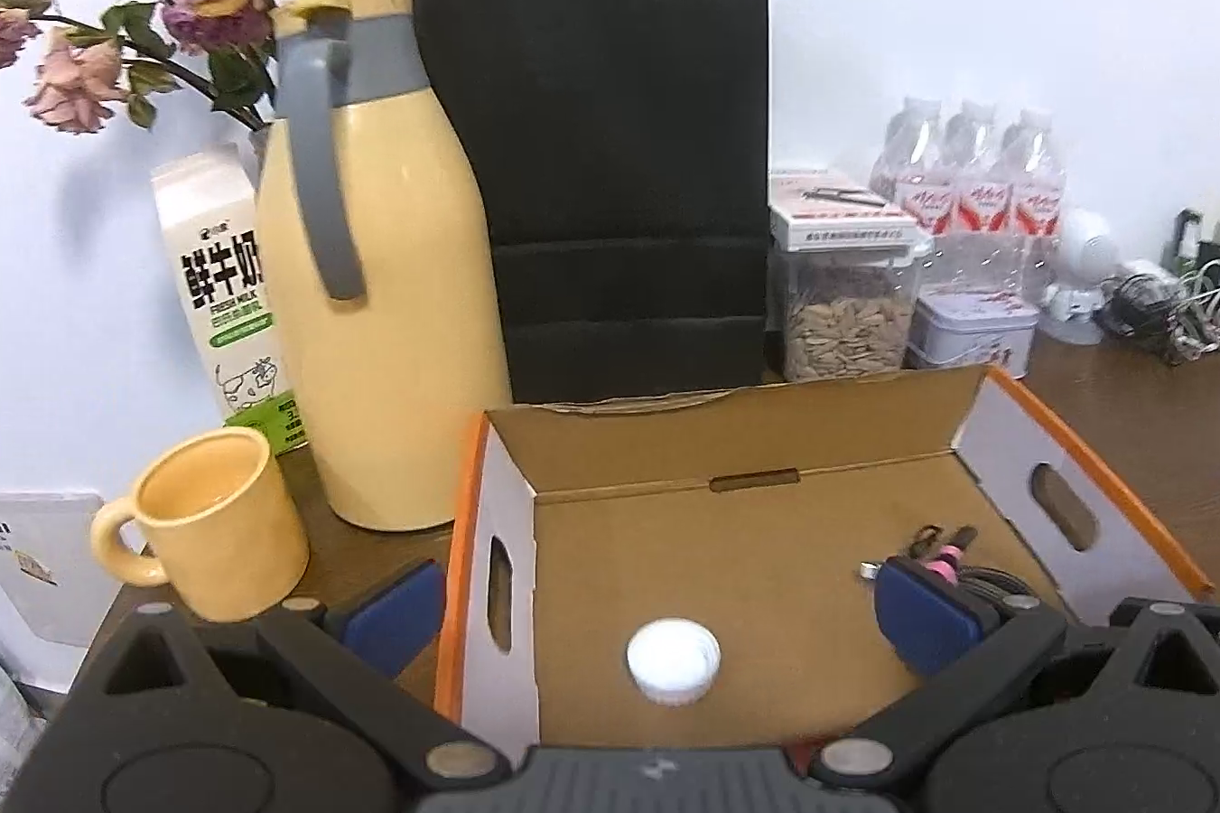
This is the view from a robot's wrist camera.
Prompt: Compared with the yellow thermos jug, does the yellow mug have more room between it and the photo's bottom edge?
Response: no

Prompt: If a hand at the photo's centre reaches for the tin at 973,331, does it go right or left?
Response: right

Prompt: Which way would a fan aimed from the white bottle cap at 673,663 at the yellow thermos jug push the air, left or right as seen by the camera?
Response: left

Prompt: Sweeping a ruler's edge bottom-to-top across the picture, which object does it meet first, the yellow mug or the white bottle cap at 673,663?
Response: the white bottle cap

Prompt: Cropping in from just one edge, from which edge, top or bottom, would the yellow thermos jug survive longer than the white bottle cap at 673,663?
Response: bottom

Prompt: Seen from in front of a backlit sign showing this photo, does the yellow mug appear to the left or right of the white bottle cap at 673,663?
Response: left

